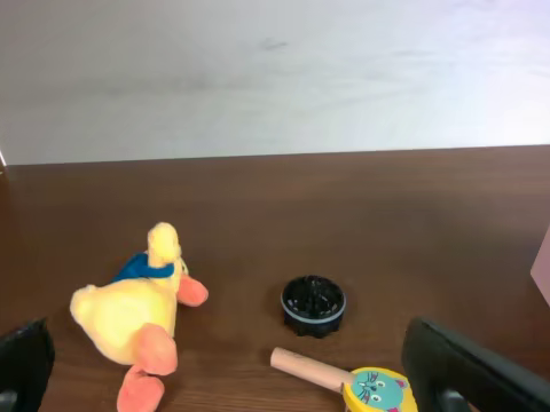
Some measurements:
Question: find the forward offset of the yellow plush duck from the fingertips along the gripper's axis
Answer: About 5.3 inches.

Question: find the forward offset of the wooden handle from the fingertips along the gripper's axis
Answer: About 4.3 inches.

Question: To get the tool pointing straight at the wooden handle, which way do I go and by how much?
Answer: Right: 2.4 inches, down: 5.7 inches.

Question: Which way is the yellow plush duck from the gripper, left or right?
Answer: Left.

